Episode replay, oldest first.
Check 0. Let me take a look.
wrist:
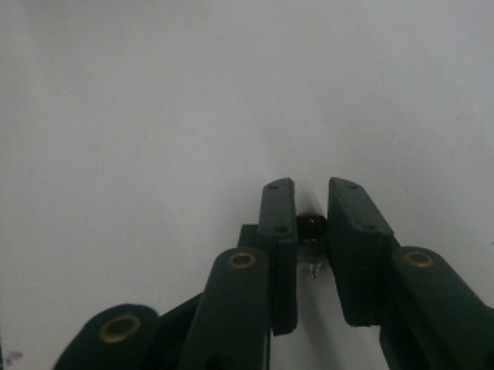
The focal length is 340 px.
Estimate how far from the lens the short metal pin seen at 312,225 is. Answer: About 0.094 m
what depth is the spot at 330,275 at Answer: About 0.095 m
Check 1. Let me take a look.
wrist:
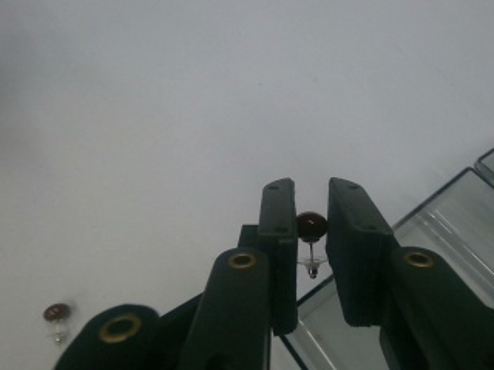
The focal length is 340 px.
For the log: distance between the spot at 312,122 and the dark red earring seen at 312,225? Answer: About 0.150 m
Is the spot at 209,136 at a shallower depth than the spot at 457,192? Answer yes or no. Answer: No
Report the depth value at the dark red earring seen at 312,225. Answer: About 0.098 m
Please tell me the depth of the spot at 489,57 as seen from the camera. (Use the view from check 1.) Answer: About 0.247 m
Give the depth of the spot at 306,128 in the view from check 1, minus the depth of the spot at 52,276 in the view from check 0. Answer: 0.116 m
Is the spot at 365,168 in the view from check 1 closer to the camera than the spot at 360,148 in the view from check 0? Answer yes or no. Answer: No
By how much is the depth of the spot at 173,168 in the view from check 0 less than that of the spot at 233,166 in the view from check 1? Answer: 0.100 m
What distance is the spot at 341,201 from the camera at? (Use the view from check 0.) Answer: About 0.082 m
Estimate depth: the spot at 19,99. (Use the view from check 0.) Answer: About 0.140 m
